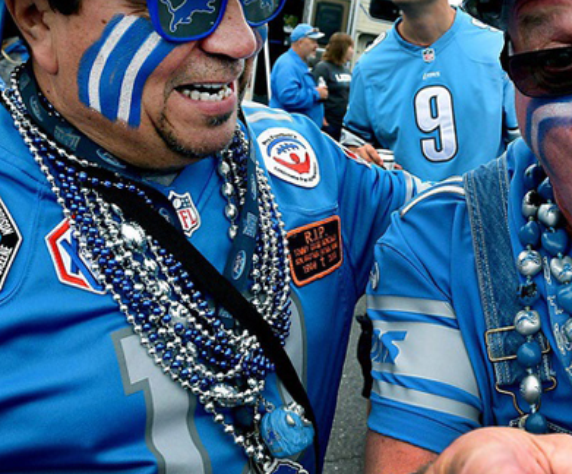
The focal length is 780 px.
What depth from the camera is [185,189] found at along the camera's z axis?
1446 mm

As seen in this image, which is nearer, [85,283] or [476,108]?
[85,283]

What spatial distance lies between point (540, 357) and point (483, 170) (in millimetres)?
397

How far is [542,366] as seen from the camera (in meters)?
1.19

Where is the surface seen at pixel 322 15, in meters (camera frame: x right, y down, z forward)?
(0.88, -5.15, 17.99)

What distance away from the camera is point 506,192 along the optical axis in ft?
4.41

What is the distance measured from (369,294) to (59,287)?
529 mm

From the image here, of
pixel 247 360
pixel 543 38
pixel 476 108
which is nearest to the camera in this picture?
pixel 543 38

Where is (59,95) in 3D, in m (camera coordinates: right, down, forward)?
(-0.37, -0.24, 1.37)

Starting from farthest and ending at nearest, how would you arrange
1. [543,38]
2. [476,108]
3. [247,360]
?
[476,108] → [247,360] → [543,38]

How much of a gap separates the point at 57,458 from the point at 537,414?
0.73 m

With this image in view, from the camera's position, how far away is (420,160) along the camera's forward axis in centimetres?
356

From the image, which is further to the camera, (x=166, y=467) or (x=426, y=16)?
(x=426, y=16)

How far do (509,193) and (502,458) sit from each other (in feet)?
2.49

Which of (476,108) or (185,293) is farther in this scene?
(476,108)

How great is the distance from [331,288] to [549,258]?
1.58ft

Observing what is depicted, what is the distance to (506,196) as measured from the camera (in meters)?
1.34

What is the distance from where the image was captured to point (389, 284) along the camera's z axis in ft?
4.45

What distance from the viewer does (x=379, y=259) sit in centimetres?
141

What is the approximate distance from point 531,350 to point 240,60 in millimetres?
694

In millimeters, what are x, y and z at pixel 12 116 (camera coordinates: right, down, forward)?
(-450, -203, 1380)

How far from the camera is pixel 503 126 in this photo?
347cm

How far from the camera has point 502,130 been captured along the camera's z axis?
3454 millimetres
